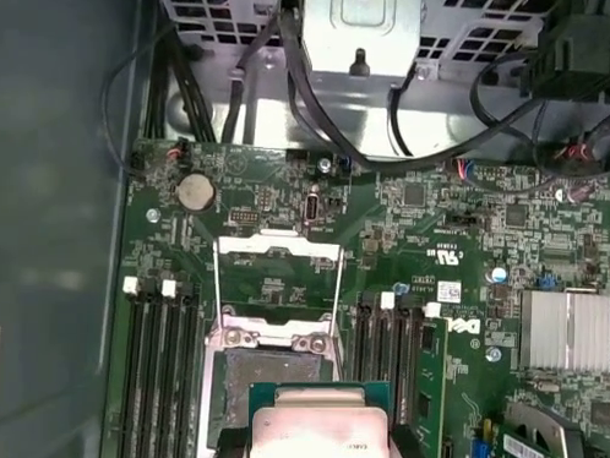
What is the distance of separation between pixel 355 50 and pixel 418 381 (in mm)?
166

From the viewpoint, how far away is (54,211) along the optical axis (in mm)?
192

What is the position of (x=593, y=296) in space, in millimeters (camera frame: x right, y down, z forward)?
(157, 37, 266)

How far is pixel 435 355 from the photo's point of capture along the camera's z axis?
0.241 m

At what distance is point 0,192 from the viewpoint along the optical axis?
15.0 centimetres

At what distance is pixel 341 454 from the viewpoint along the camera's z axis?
5.63 inches

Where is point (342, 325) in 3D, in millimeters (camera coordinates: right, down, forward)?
(20, 53, 267)

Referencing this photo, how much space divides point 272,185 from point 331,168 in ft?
0.114

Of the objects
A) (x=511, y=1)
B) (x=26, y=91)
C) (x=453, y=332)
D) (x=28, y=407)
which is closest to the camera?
(x=26, y=91)

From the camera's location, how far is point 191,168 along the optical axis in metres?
0.277

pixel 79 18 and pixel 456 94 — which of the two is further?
pixel 456 94

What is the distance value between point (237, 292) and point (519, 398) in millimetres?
166

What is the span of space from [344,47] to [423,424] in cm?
18.5

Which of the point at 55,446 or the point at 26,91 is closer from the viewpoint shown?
the point at 26,91

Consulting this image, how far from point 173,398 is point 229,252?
3.36 inches

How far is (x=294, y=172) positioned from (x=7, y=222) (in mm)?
155

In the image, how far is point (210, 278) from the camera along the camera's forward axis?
0.881 feet

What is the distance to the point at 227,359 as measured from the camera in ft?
0.855

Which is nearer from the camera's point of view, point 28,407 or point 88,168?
point 28,407

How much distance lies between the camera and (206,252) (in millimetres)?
271

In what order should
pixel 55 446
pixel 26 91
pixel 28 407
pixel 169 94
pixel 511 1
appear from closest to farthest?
pixel 26 91
pixel 28 407
pixel 55 446
pixel 511 1
pixel 169 94

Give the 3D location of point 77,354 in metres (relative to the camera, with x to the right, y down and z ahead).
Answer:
(-0.109, 0.060, 0.228)

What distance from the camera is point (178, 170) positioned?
276 mm
